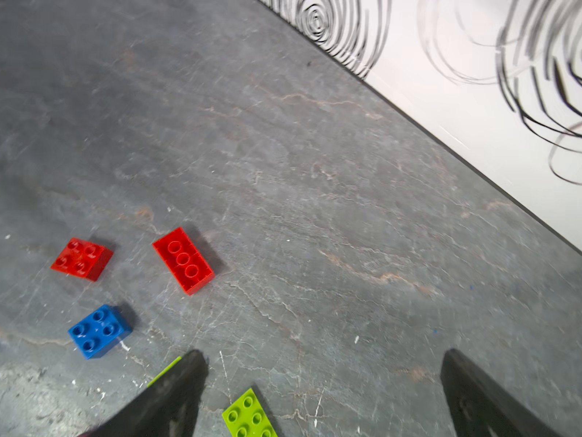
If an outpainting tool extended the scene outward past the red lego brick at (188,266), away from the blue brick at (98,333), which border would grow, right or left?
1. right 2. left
1
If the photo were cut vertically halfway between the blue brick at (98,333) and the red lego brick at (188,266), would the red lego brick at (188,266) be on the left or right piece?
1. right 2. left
1
